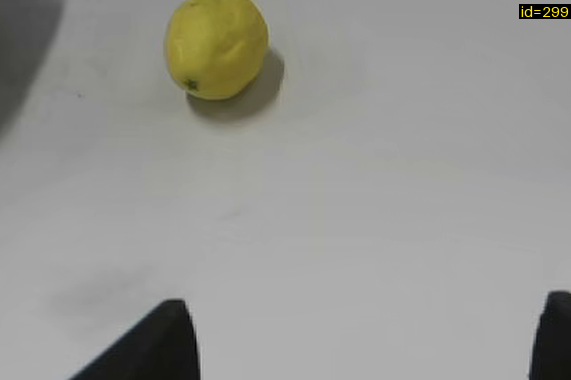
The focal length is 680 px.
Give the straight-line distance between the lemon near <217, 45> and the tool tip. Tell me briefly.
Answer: Looks like 0.309m.
